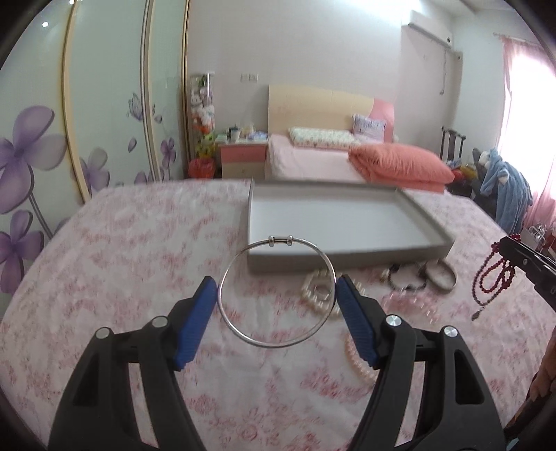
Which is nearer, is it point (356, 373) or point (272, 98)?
point (356, 373)

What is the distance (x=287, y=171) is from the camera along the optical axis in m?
1.335

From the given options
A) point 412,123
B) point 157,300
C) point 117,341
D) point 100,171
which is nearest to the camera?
point 117,341

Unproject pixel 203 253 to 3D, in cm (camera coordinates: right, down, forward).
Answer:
(-9.9, 3.6, 27.4)

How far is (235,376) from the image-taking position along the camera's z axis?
14.8 centimetres

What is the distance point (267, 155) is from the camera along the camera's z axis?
1905 mm

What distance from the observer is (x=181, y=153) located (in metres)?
1.944

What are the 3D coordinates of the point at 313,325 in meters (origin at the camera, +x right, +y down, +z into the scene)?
(0.037, 0.100, 0.196)

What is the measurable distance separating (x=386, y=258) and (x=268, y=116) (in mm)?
2157

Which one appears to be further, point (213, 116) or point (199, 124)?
point (213, 116)

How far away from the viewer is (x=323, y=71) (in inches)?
70.60

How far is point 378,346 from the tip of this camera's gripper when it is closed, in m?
0.078

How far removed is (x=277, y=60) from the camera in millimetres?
1699

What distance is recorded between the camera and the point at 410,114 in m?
2.068

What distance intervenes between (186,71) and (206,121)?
66.5cm

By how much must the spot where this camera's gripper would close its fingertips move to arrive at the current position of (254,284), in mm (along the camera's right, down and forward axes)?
(-26, 32, 106)

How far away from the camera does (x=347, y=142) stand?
1.789m

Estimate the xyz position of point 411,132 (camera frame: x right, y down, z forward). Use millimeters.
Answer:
(1762, -1242, 2206)

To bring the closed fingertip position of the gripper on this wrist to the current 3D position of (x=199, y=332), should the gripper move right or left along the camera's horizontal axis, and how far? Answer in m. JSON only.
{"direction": "left", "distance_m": 0.034}

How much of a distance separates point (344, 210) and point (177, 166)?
1927mm

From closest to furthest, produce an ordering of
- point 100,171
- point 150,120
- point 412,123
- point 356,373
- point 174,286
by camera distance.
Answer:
point 356,373 → point 174,286 → point 100,171 → point 150,120 → point 412,123

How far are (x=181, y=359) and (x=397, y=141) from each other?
2840 mm

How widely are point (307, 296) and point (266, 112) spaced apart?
220.8cm

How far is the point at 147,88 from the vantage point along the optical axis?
3.385 ft

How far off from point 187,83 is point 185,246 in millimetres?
2174

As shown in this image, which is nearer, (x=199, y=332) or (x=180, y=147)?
(x=199, y=332)

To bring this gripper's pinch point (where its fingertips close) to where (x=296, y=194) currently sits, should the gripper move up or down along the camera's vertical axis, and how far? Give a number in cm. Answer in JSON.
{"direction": "up", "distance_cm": 9.7}
